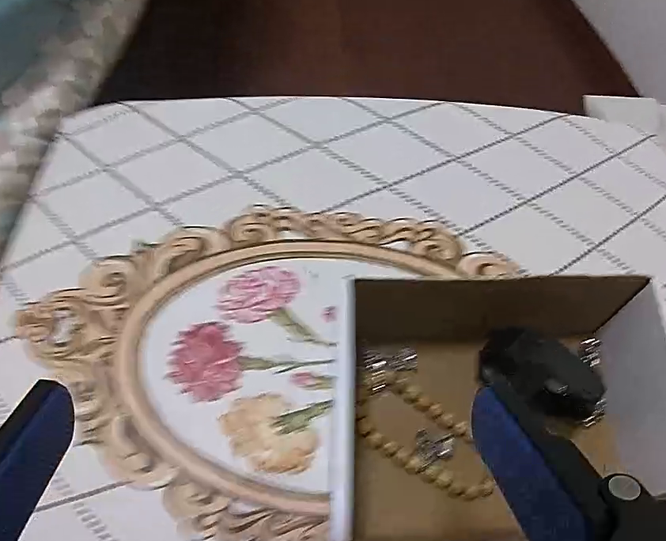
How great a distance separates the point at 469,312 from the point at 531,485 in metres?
0.17

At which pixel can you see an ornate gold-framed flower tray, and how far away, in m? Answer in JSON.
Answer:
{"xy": [219, 362], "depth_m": 0.271}

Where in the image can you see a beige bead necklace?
(405,437)

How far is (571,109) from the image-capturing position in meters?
1.08

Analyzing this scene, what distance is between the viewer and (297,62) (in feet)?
3.61

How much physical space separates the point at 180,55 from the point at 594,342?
3.792ft

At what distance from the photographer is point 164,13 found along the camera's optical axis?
1.21 m

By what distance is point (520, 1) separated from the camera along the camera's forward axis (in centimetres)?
133.1

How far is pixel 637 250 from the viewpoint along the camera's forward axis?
1.059 ft

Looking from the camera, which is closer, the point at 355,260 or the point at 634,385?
the point at 634,385

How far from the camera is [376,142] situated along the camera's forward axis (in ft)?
1.18

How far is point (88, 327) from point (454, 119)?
316 mm

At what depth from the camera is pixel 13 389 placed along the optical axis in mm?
248

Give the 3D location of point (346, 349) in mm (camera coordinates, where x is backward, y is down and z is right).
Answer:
(-203, 33, 6)

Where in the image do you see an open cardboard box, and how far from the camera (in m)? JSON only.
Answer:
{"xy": [654, 394], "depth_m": 0.216}

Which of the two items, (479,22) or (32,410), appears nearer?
(32,410)

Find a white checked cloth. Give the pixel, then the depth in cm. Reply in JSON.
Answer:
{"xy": [266, 149], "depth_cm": 35.3}

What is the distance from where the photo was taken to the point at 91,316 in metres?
0.28

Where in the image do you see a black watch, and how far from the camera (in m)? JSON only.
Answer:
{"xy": [543, 378], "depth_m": 0.223}

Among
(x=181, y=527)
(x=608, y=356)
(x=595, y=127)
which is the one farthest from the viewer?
(x=595, y=127)

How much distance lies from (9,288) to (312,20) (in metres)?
1.17

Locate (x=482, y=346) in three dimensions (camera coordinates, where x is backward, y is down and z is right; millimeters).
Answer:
(-276, 45, 89)
